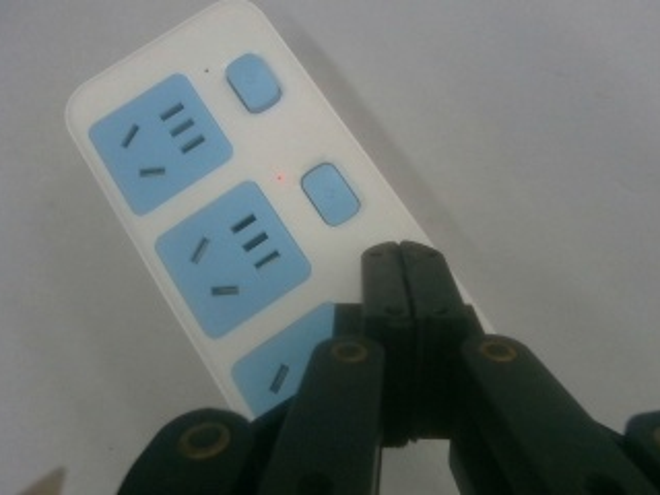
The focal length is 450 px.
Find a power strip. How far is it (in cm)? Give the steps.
Position in the image: (254, 201)
Edges: (148, 264), (351, 138)
Apparent size = √((351 − 148)² + (264 − 138)²) = 239 px
True size ≈ 6.8 cm
Distance = focal length × true size ÷ apparent size = 450 × 6.8 ÷ 239 = 12.8 cm
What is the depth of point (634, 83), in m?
0.16
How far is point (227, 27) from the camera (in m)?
0.14
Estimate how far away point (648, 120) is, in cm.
15.9
